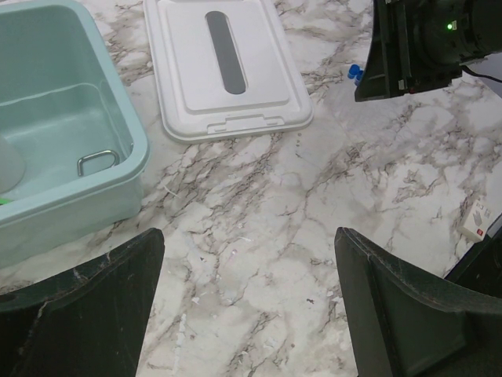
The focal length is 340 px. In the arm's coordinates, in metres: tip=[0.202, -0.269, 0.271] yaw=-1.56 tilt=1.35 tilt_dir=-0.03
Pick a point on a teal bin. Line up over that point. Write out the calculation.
Teal bin: pixel (23, 62)
Where the gripper would land: (218, 313)
Gap right in the image ≈ -0.226 m
Gap up in the image ≈ 0.237 m
Image right, in the arm's axes = (cos(yaw), sin(yaw)) = (cos(-1.56), sin(-1.56)) = (0.011, -1.000)
Image up, in the arm's axes = (-sin(yaw), cos(yaw)) = (1.000, 0.011)
Move = gap right × image right + gap up × image up = -0.226 × (0.011, -1.000) + 0.237 × (1.000, 0.011) = (0.235, 0.229) m
Goal = tip + move = (0.202, -0.269) + (0.235, 0.229) = (0.437, -0.040) m
Distance to move = √(0.235² + 0.229²) = 0.328 m
Lined up before moving (within 0.02 m)? 0.328 ≥ 0.02, so no
